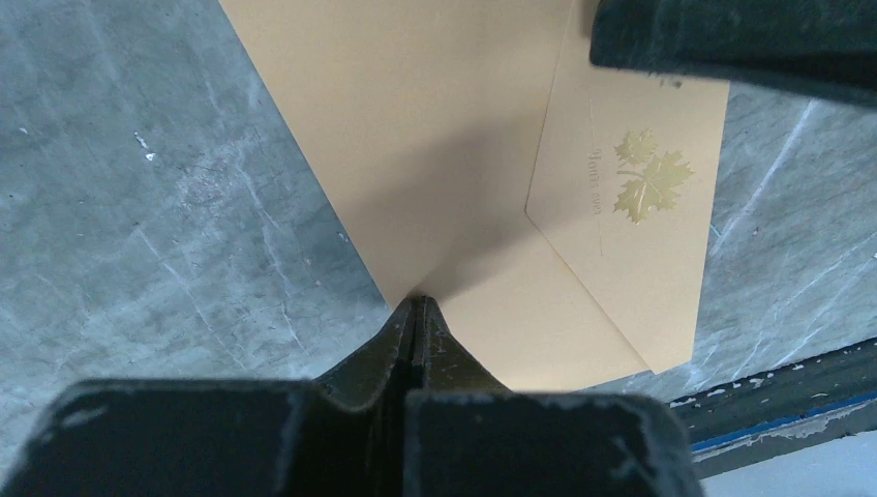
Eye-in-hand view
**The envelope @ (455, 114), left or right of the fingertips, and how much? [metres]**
right 0.010

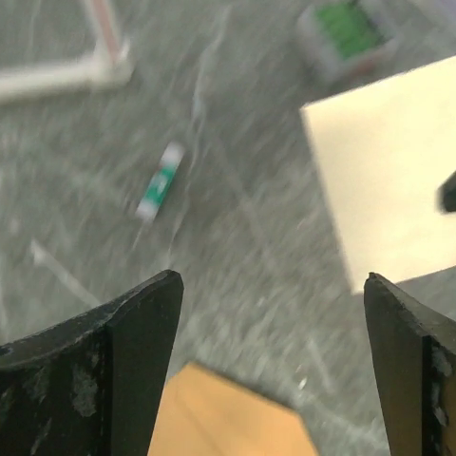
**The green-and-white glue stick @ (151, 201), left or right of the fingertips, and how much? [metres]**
left 0.138

